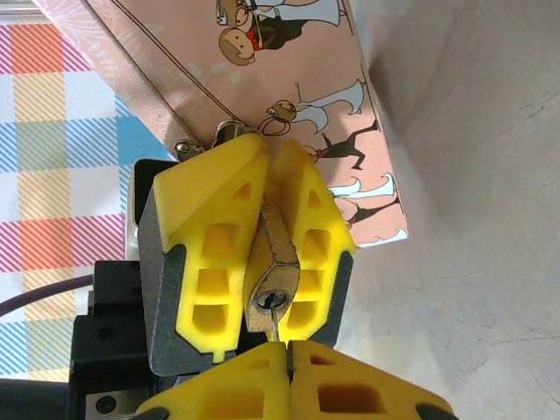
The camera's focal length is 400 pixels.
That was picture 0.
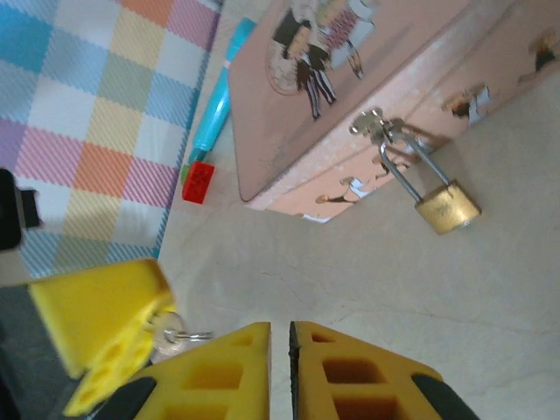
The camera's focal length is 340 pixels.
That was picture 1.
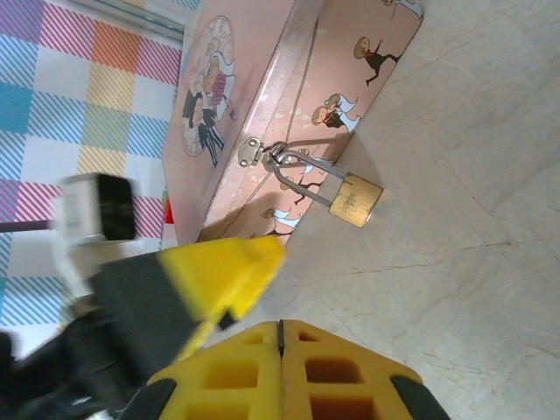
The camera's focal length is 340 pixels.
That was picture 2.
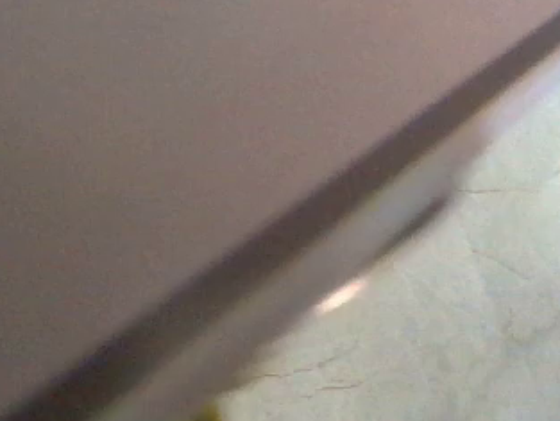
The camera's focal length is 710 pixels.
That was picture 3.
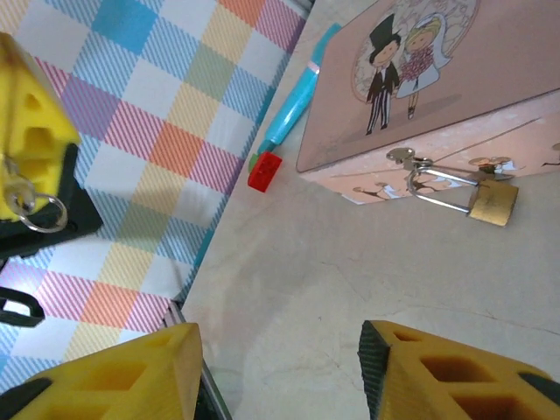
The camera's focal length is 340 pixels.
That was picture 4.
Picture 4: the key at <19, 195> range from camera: 12 cm
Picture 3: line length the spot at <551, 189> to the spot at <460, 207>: 5 cm
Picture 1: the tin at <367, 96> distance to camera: 19 cm
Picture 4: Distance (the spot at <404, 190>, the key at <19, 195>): 29 cm
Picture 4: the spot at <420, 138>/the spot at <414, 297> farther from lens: the spot at <414, 297>
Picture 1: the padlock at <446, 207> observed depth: 21 cm
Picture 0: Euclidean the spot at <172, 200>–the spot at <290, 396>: 7 cm
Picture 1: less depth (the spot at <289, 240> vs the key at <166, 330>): the key at <166, 330>
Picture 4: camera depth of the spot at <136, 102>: 66 cm
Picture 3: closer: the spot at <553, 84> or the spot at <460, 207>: the spot at <460, 207>
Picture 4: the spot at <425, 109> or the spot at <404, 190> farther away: the spot at <404, 190>
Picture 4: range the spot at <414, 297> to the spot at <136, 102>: 60 cm
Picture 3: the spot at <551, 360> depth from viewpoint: 20 cm
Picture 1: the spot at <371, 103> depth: 19 cm
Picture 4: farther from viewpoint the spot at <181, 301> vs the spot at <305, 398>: the spot at <181, 301>
